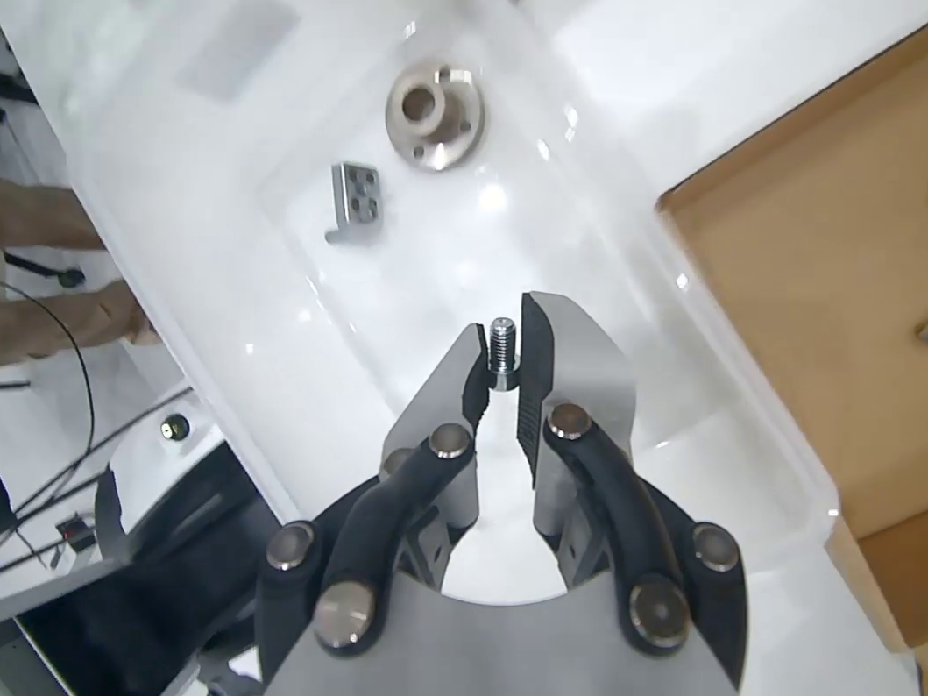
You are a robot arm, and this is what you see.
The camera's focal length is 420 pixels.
- width of the round metal flange (millimetres)?
- Best guess: 56 mm.
- Which object lies further away from the lens, the small silver bolt or the small angle bracket?
- Farther: the small angle bracket
- Need depth of the round metal flange from the camera. [millimetres]
- Roughly 228 mm from the viewpoint.
